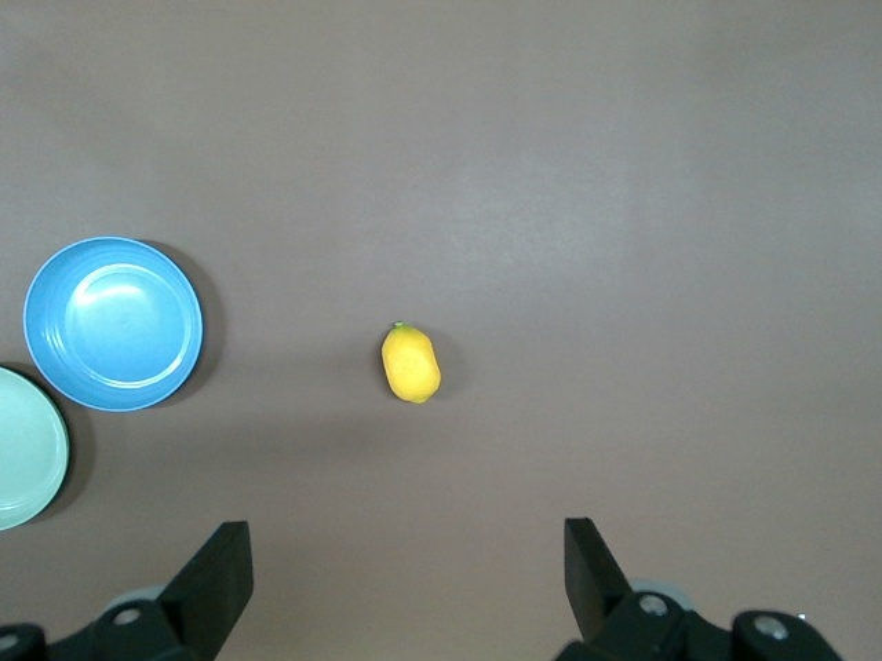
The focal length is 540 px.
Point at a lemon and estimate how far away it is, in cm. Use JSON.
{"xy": [411, 364], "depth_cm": 56.7}
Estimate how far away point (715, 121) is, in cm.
60.8
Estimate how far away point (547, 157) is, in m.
0.609
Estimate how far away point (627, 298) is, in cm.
62.6
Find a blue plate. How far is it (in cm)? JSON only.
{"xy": [113, 324], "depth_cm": 61.1}
